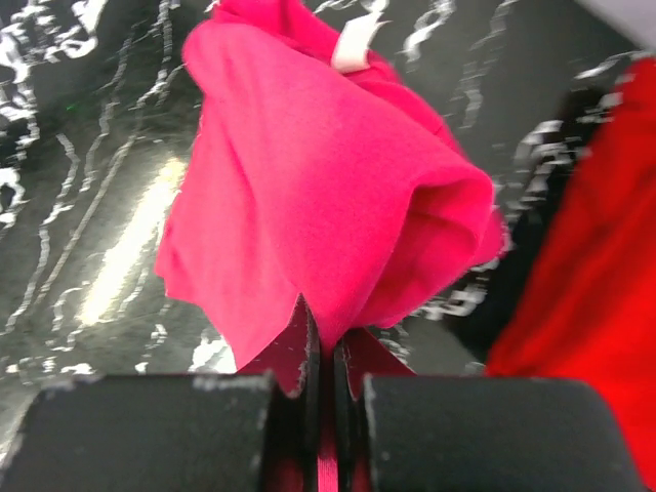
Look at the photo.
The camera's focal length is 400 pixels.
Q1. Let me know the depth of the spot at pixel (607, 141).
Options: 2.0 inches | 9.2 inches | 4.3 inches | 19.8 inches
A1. 9.2 inches

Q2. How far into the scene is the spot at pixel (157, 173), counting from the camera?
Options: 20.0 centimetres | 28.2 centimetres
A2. 28.2 centimetres

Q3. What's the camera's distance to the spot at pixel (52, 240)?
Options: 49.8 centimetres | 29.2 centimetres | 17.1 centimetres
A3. 29.2 centimetres

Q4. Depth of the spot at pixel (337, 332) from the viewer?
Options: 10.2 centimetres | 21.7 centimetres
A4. 10.2 centimetres

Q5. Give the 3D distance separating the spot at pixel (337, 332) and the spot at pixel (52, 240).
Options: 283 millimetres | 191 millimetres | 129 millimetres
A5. 283 millimetres

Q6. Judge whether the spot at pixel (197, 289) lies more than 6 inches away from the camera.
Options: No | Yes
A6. Yes

